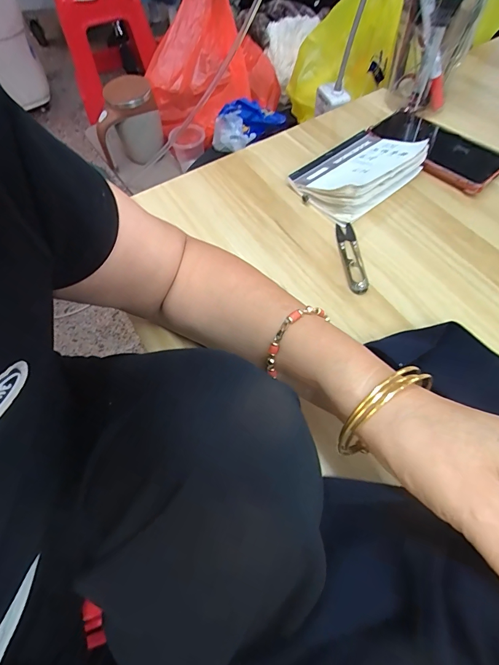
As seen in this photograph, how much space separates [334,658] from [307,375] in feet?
0.49

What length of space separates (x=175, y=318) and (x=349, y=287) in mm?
181

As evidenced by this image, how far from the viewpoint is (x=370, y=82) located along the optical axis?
0.61m

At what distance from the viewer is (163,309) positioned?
0.31m

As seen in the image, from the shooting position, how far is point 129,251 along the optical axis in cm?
24.6

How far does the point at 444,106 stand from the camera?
0.49 meters

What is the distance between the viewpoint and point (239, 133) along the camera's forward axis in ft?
1.99

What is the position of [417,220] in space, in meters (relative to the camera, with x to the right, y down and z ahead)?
(0.189, -0.126, 0.410)

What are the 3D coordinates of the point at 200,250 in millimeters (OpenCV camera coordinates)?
(-41, -68, 302)

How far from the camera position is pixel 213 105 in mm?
711

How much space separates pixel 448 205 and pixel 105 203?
381 mm

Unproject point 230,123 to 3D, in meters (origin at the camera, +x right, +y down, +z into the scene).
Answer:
(-0.031, -0.348, 0.608)

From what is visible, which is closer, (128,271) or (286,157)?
(128,271)

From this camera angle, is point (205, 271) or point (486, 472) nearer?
point (486, 472)

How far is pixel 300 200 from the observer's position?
43.1cm

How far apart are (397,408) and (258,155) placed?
1.356 ft

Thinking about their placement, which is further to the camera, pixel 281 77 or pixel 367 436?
pixel 281 77

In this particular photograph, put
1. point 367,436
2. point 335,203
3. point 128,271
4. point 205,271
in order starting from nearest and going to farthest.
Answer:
point 367,436, point 128,271, point 205,271, point 335,203

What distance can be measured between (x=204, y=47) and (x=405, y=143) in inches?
19.59

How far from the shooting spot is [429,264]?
14.91 inches

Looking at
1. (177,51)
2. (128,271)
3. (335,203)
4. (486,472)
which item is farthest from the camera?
(177,51)

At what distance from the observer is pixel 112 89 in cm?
78.8

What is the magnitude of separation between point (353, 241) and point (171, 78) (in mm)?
594
